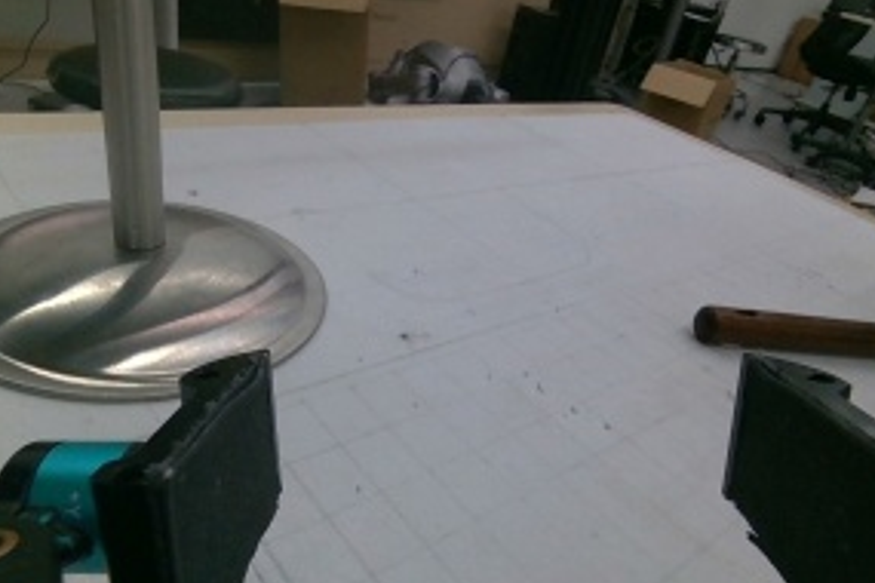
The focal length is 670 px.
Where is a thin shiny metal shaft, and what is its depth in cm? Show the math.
Position in the image: (121, 59)
Endpoints: (105, 124), (157, 120)
Apparent size = √((157 - 105)² + (124 - 120)²) = 52 px
True size ≈ 1.7 cm
Depth = focal length · true size / apparent size = 670 · 1.7 / 52 = 21.9 cm
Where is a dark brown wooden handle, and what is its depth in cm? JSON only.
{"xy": [726, 326], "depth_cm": 32.0}
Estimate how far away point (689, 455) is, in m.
0.255
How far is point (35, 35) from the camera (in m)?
1.668
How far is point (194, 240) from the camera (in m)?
0.283
